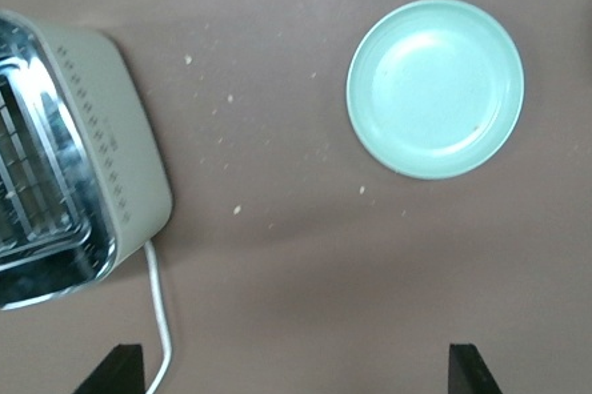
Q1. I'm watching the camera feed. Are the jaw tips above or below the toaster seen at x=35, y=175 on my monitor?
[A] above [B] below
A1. [B] below

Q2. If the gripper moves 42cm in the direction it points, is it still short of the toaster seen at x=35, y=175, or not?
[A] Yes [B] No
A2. [B] No

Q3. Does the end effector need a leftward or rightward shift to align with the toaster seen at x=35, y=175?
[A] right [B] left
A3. [B] left

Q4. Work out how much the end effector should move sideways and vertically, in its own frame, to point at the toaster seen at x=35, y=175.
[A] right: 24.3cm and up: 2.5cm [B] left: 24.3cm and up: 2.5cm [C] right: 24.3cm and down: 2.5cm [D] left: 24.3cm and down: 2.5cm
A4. [B] left: 24.3cm and up: 2.5cm

